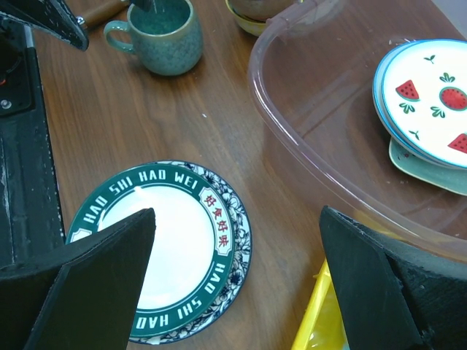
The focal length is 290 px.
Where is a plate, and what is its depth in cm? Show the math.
Pixel: (192, 255)
Edge pixels: (118, 174), (207, 307)
Size in the image = √((207 − 118)² + (307 − 174)²) = 160 px
Real size ≈ 19.7 cm
Distance from the camera = focal length × real size / size in the image = 290 × 19.7 / 160 = 35.7 cm
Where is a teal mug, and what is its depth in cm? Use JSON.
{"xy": [166, 34], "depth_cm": 38.2}
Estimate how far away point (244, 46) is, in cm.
48.5
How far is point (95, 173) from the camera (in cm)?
40.1
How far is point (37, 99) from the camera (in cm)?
44.1
